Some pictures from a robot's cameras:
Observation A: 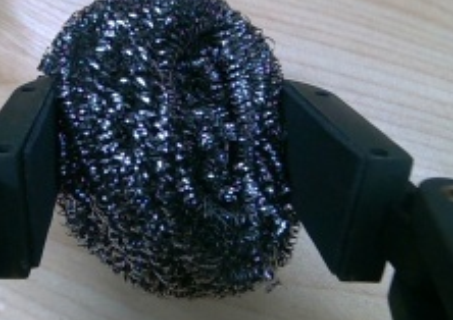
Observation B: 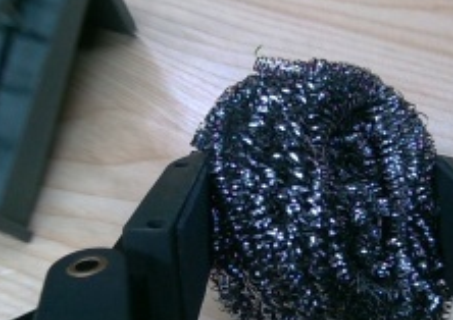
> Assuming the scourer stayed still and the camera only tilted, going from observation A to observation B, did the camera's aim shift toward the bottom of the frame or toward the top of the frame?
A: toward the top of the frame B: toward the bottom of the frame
A
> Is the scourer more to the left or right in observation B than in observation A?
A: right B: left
A
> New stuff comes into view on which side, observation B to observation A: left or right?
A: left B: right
B
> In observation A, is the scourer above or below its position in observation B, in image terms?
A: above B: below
A
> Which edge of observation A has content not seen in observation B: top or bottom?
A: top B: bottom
B
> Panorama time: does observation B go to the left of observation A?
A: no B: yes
B
